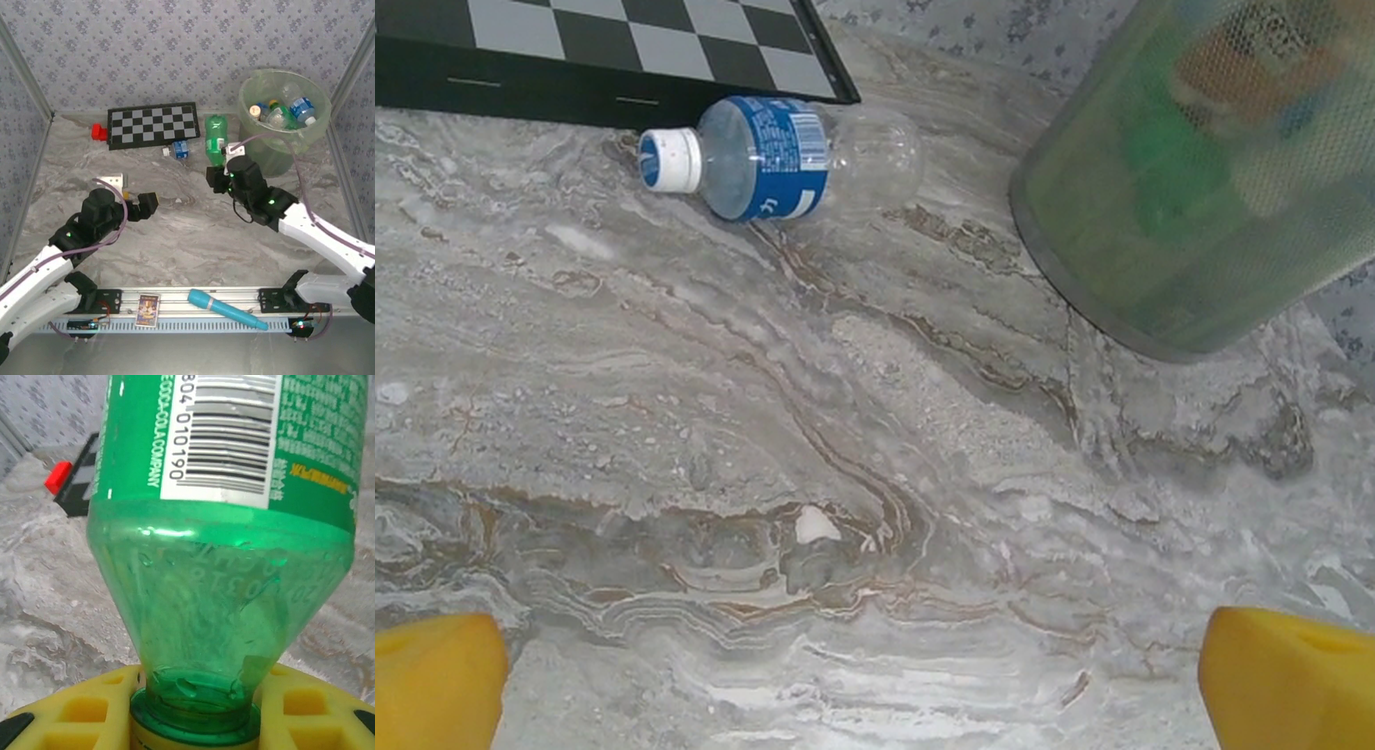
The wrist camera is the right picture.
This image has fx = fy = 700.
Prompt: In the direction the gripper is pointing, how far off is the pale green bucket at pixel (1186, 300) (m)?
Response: ~0.37m.

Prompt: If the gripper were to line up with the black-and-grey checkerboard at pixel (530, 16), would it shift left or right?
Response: Left.

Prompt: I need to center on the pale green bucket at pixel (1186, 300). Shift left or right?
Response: Right.

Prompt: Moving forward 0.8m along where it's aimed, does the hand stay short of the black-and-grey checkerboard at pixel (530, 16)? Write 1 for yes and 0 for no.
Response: 0

